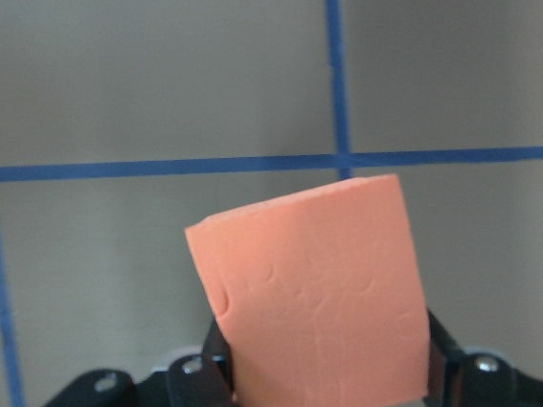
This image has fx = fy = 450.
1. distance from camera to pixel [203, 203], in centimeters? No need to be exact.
I'd say 30 centimeters.
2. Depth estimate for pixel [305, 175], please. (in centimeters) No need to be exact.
Pixel [305, 175] sits about 30 centimeters away.
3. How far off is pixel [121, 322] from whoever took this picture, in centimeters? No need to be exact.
Pixel [121, 322] sits about 31 centimeters away.
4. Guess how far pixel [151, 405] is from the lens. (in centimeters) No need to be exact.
Estimated at 10 centimeters.
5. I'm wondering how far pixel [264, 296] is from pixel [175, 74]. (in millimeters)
Looks like 212 millimeters.
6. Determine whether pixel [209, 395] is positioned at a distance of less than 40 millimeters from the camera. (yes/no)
No.
